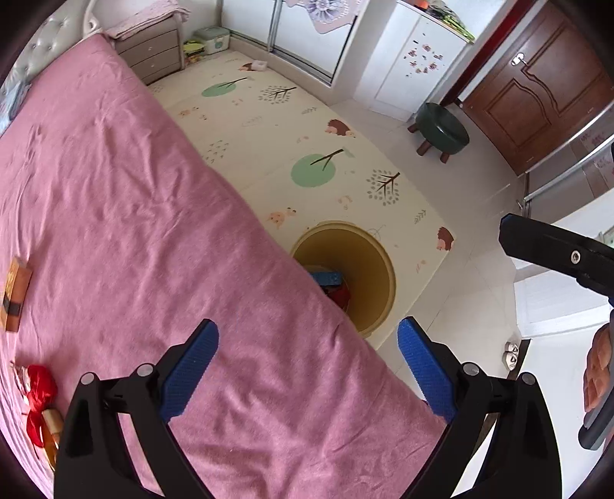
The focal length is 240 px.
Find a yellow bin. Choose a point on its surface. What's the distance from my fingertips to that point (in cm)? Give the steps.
Where the fingertips would meet: pixel (307, 318), depth: about 13.1 cm
Yellow bin: pixel (378, 265), depth: about 61.4 cm
Ahead = object depth - fingertip depth = 61.4 - 13.1 = 48.3 cm
Right of the fingertips: about 18.9 cm
Down from the fingertips: about -1.2 cm
Distance = sqrt(ahead^2 + right^2 + down^2) = sqrt(48.3^2 + 18.9^2 + (-1.2)^2) = 51.9 cm
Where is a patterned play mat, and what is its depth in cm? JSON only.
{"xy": [269, 127], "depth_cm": 96.9}
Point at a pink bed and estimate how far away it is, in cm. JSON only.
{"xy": [115, 192], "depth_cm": 24.0}
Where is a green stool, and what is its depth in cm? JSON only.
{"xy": [441, 129], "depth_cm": 96.3}
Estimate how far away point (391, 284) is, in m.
0.572
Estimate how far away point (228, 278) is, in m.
0.249
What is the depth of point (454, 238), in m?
1.043
